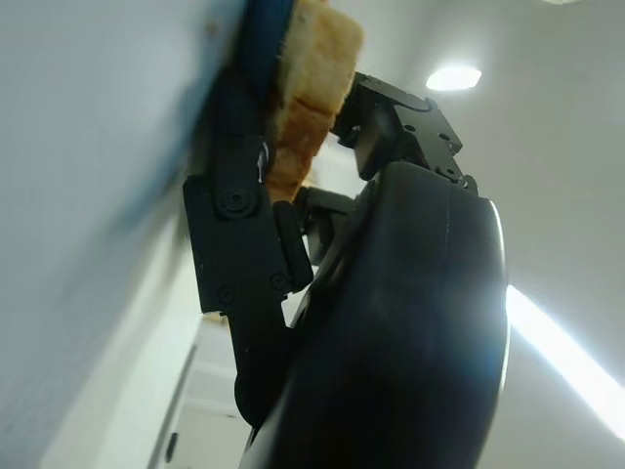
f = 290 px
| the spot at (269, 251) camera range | 8 centimetres |
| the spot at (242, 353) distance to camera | 7 centimetres |
